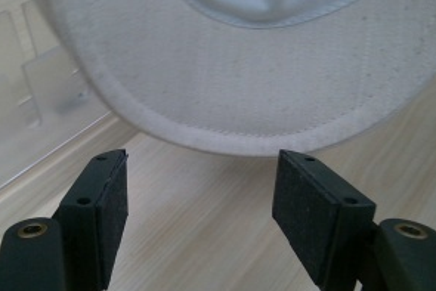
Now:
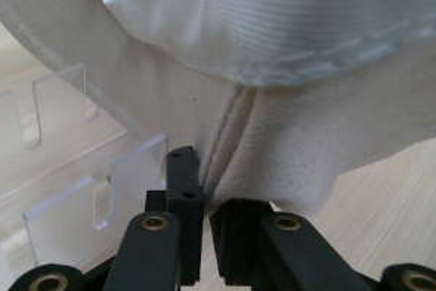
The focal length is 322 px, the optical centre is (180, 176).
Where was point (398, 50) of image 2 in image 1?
out of view
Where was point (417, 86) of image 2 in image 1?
out of view
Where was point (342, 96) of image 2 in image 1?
out of view
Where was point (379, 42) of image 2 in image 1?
out of view
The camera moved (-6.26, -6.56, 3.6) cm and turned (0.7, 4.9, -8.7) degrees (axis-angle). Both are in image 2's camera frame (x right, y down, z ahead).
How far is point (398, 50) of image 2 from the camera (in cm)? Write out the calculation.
Match in image 1: out of view, so can't triangulate
Estimated depth ≈ 6.4 cm
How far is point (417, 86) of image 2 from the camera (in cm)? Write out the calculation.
Match in image 1: out of view, so can't triangulate
Estimated depth ≈ 7.2 cm
